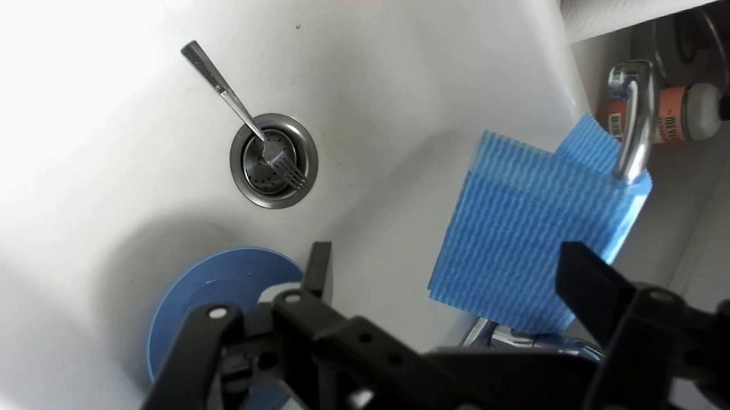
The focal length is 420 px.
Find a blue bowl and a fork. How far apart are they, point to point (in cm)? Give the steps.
Blue bowl: at (229, 278), depth ≈ 46.0 cm
Fork: at (277, 160), depth ≈ 50.3 cm
Gap across the image ≈ 14.2 cm
Depth gap = 50.3 - 46.0 = 4.3 cm
Distance = √(gap across the image² + depth gap²) = √(14.2² + 4.3²) = 14.8 cm
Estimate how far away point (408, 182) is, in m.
0.596
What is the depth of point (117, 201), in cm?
40.1
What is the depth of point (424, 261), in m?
0.531
